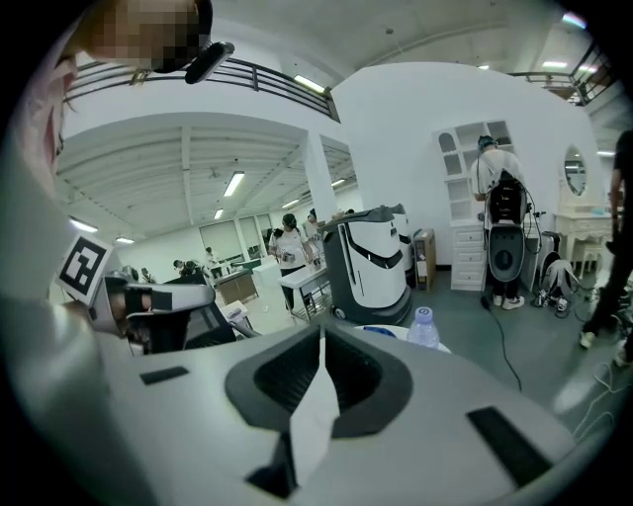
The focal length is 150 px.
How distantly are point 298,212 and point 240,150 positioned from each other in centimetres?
385.4

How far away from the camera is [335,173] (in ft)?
13.233

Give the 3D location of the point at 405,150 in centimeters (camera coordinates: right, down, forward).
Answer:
(115.0, -141.6, 170.5)

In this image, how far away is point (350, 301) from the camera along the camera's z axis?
1362 mm

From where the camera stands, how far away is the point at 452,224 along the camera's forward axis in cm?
128.2

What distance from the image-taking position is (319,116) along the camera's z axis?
1.878m

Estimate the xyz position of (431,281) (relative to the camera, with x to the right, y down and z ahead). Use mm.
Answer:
(1325, 370, 1566)

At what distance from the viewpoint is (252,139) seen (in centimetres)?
181.9

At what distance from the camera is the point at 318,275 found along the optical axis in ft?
5.787

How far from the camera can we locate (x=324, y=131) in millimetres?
1907

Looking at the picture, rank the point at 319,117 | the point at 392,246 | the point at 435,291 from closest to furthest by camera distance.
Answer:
1. the point at 392,246
2. the point at 435,291
3. the point at 319,117

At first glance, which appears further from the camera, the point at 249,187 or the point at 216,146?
the point at 249,187

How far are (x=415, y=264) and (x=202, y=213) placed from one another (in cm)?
571.9

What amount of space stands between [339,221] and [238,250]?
5.345 meters

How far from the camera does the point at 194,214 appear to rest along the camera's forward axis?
12.489 ft

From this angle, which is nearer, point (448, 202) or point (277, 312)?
point (448, 202)

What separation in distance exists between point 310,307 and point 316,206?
139.9cm
